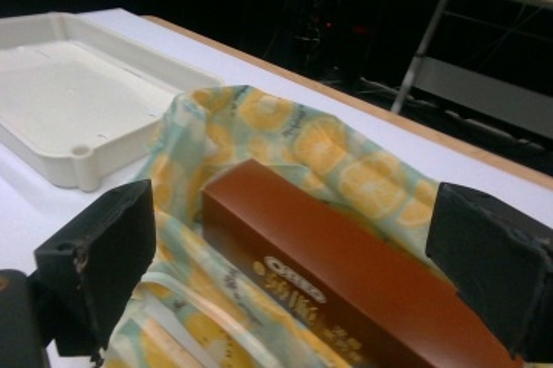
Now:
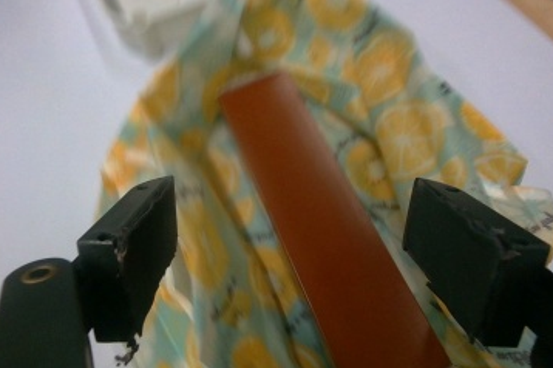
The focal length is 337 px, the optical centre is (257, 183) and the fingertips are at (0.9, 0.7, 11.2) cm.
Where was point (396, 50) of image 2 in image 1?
[325, 130]
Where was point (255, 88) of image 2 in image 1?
[238, 170]
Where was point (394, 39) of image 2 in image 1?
[321, 123]
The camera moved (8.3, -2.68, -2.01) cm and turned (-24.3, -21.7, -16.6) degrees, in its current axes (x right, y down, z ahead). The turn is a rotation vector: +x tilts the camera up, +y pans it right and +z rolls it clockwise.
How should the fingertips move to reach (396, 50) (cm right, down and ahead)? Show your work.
In image 1: (325, 130)
Lens distortion: small
Corrected for the turn = (325, 130) rotated by (24.3, 21.7, 16.6) degrees = (551, -11)
Parallax in x = 551 - 396 = 155 px
Pixels from centre = 551 - 257 = 294 px
Depth = (focal length · move right - pixels from centre · move ahead) / parallax = (337 · 8.3 - 294 · (-2.01)) / 155 = (2797.1 - (-590.94)) / 155 = 3388.04 / 155 = 21.9 cm
Right of the camera = (x - centre x) · depth / focal length = (396 - 257) · 21.9 / 337 = 9.0 cm
Down from the camera = (y - centre y) · depth / focal length = (50 - 183) · 21.9 / 337 = -8.6 cm
Offset = (right, down, depth) - fingertips = (9.0, -8.6, 21.9) - (0.9, 0.7, 11.2) = (8.1, -9.3, 10.7) cm
Between the fingers? no
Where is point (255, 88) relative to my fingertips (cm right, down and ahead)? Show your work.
In image 1: (238, 170)
Lens distortion: small
Corrected for the turn = (238, 170) rotated by (24.3, 21.7, 16.6) degrees = (405, 25)
Parallax in x = 405 - 255 = 150 px
Pixels from centre = 405 - 257 = 148 px
Depth = (focal length · move right - pixels from centre · move ahead) / parallax = (337 · 8.3 - 148 · (-2.01)) / 150 = (2797.1 - (-297.48)) / 150 = 3094.58 / 150 = 20.6 cm
Right of the camera = (x - centre x) · depth / focal length = (255 - 257) · 20.6 / 337 = -0.1 cm
Down from the camera = (y - centre y) · depth / focal length = (88 - 183) · 20.6 / 337 = -5.8 cm
Offset = (right, down, depth) - fingertips = (-0.1, -5.8, 20.6) - (0.9, 0.7, 11.2) = (-1.0, -6.5, 9.4) cm
Between the fingers? no
